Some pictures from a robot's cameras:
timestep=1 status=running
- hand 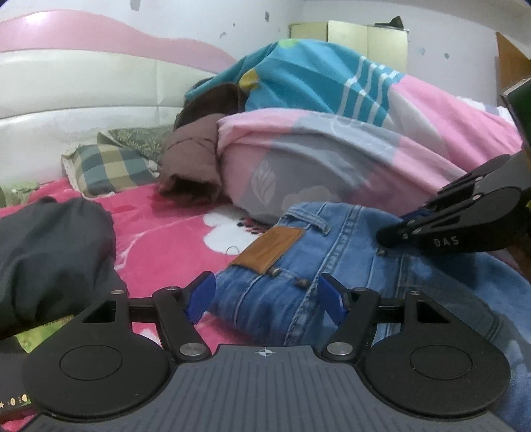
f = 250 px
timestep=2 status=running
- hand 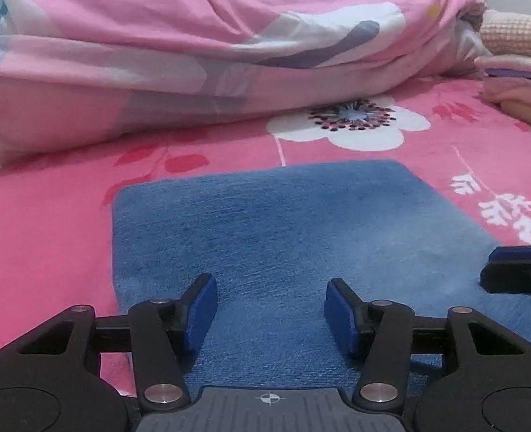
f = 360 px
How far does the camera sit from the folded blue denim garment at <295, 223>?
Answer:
About 20.0 cm.
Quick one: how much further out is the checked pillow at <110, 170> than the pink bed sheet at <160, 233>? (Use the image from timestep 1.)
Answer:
About 15.6 cm.
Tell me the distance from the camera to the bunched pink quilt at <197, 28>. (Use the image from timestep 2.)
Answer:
About 36.8 cm.
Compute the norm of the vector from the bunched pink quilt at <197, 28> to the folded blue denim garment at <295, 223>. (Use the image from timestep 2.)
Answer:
About 28.8 cm.
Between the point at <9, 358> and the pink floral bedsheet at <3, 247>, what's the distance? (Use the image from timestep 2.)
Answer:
About 24.9 cm.
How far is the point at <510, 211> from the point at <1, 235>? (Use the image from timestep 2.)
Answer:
About 45.8 cm.
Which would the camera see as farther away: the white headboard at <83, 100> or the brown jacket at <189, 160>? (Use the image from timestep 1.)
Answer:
The white headboard.
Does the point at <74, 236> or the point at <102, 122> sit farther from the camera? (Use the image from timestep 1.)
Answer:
The point at <102, 122>.
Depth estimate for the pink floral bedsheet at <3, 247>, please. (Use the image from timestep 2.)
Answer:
About 25.0 cm.
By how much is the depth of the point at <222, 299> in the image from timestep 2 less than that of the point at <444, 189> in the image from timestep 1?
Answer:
2.7 cm.
